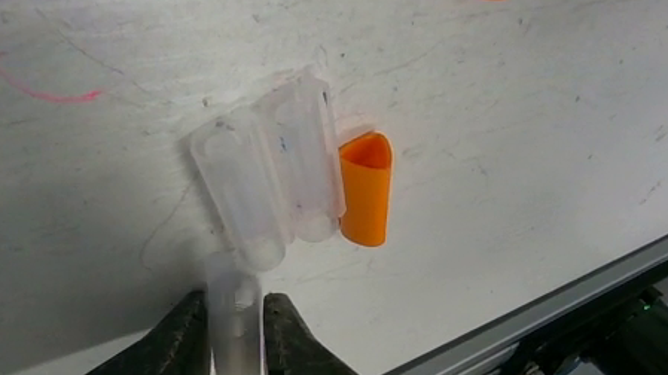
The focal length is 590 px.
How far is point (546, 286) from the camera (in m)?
0.290
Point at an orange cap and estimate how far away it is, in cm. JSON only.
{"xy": [365, 188], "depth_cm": 13.7}
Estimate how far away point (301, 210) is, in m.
0.135
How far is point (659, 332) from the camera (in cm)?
37.3
